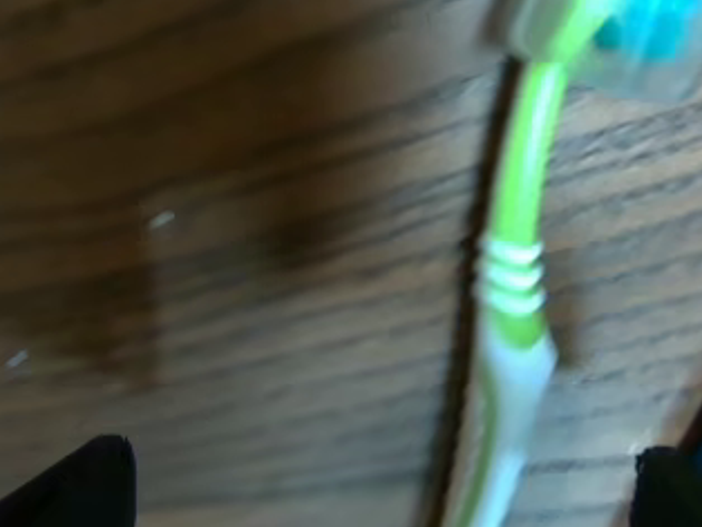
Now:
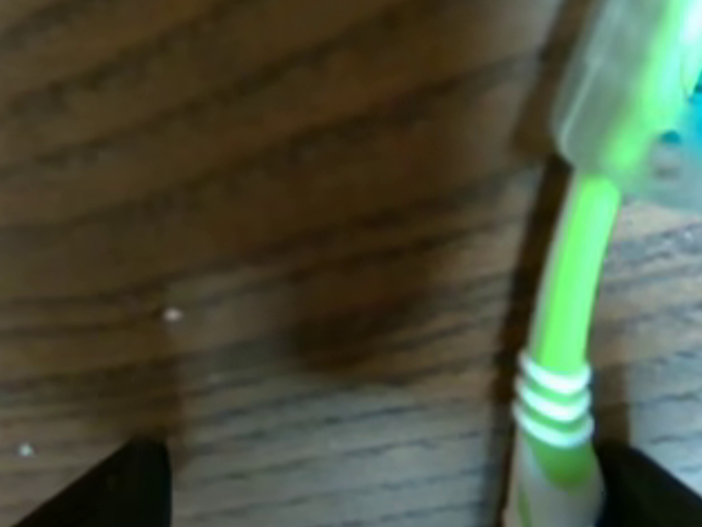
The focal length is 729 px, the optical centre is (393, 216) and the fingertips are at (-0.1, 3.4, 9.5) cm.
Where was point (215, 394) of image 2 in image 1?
[197, 296]
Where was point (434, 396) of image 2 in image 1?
[402, 286]
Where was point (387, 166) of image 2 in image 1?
[364, 73]
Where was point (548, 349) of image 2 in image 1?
[506, 224]
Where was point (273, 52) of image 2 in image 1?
out of view
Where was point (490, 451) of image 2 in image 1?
[453, 335]
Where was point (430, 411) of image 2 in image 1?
[398, 302]
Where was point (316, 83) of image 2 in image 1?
out of view
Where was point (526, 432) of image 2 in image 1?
[488, 306]
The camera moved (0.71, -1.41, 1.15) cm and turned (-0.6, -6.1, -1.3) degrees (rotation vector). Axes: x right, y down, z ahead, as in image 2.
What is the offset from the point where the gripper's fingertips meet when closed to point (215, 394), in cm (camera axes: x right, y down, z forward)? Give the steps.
Same point in image 1: (197, 296)
Lens distortion: small
Corrected for the turn = (197, 296) rotated by (0.6, 6.1, 1.3) degrees = (277, 283)
Disparity in y = 283 - 394 = -111 px
Pixels from centre = 283 - 216 = 67 px
Depth = (focal length · move down - pixels from centre · move ahead) / disparity = (729 · (-1.41) - 67 · 1.15) / (-111) = (-1027.89 - 77.05) / (-111) = -1104.94 / (-111) = 10.0 cm
Right of the camera = (x - centre x) · depth / focal length = (215 - 393) · 10.0 / 729 = -2.4 cm
Down from the camera = (y - centre y) · depth / focal length = (394 - 216) · 10.0 / 729 = 2.4 cm
Offset = (right, down, depth) - fingertips = (-2.4, 2.4, 10.0) - (-0.1, 3.4, 9.5) = (-2.3, -1.0, 0.5) cm
Between the fingers? maybe
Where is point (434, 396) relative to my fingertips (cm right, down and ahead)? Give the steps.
Same point in image 1: (402, 286)
Lens distortion: small
Corrected for the turn = (402, 286) rotated by (0.6, 6.1, 1.3) degrees = (478, 280)
Disparity in y = 280 - 396 = -116 px
Pixels from centre = 280 - 216 = 64 px
Depth = (focal length · move down - pixels from centre · move ahead) / disparity = (729 · (-1.41) - 64 · 1.15) / (-116) = (-1027.89 - 73.6) / (-116) = -1101.49 / (-116) = 9.5 cm
Right of the camera = (x - centre x) · depth / focal length = (434 - 393) · 9.5 / 729 = 0.5 cm
Down from the camera = (y - centre y) · depth / focal length = (396 - 216) · 9.5 / 729 = 2.3 cm
Offset = (right, down, depth) - fingertips = (0.5, 2.3, 9.5) - (-0.1, 3.4, 9.5) = (0.6, -1.1, 0.0) cm
Between the fingers? yes
